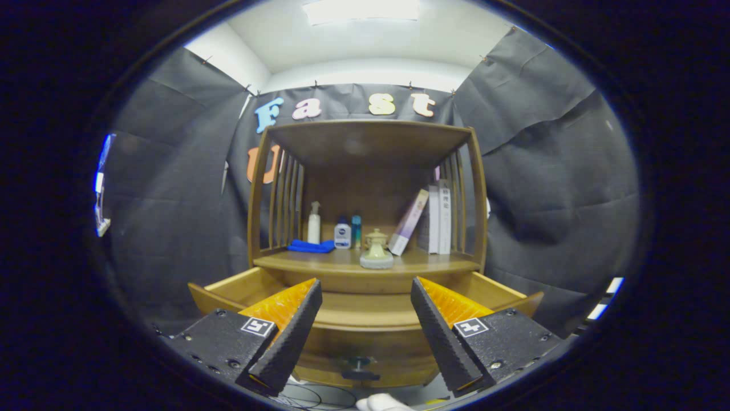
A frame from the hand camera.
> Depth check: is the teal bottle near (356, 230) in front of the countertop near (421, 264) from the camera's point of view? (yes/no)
no
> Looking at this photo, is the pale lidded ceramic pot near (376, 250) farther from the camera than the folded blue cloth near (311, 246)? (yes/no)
no
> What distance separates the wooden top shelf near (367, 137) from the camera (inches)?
18.5in
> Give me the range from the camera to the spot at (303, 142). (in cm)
49.4cm
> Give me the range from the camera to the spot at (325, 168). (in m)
0.731m
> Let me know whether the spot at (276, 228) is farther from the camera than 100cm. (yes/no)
no
